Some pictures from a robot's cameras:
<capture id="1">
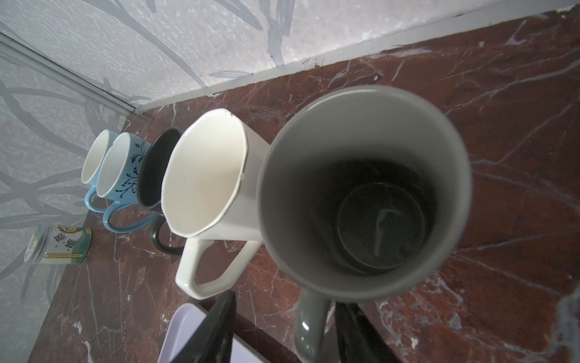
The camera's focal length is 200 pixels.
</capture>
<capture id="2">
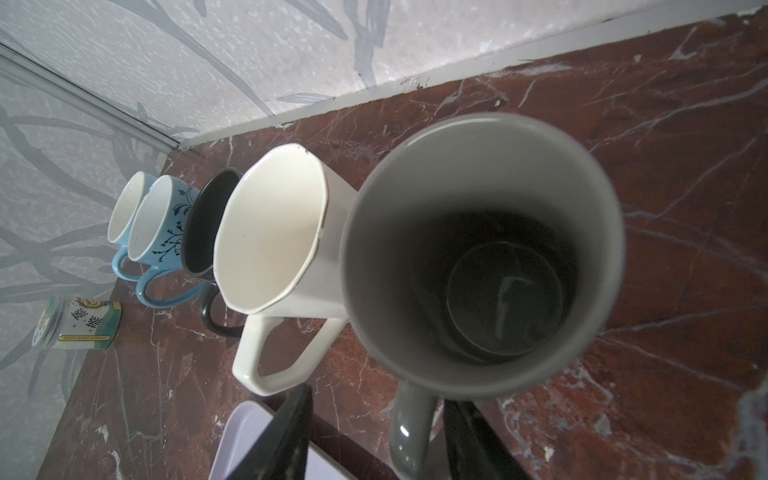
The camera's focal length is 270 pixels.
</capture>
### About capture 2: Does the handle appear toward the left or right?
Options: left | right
left

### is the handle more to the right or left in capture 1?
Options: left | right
left

